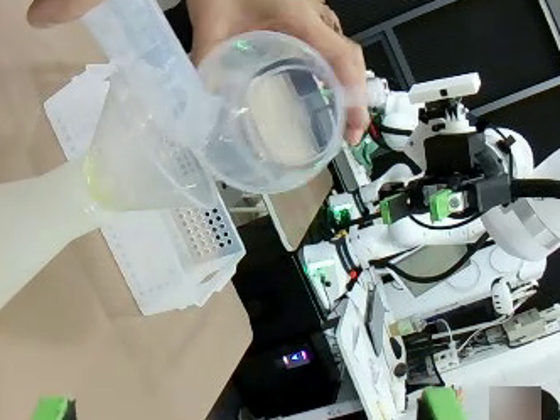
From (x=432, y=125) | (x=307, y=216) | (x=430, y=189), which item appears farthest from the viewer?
(x=307, y=216)

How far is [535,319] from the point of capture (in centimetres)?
446.8

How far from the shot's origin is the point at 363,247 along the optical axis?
6.130 ft

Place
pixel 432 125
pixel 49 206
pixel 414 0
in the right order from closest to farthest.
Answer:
pixel 49 206
pixel 432 125
pixel 414 0

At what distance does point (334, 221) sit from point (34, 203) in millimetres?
1911

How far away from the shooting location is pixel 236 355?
2.839 ft

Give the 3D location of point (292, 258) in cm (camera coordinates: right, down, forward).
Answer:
(3.9, 15.1, 188.1)

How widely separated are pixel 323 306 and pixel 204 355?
1.17 m

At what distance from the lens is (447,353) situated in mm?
4409

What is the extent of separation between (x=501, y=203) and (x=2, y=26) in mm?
573

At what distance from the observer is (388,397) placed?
2.16m

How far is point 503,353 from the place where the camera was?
4.42 m

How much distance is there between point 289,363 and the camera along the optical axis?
2758 millimetres

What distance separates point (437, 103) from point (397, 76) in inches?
166.21

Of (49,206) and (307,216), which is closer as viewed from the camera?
(49,206)

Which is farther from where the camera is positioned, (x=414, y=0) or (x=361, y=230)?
(x=414, y=0)

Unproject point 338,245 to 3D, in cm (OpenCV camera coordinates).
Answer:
(18.2, 11.0, 189.7)

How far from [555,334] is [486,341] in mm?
572

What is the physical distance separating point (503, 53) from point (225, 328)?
4.31 meters

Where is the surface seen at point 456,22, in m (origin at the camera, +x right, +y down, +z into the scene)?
(1.385, -1.470, 4.508)

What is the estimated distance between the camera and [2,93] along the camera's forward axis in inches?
22.46

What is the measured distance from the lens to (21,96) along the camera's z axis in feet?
1.98
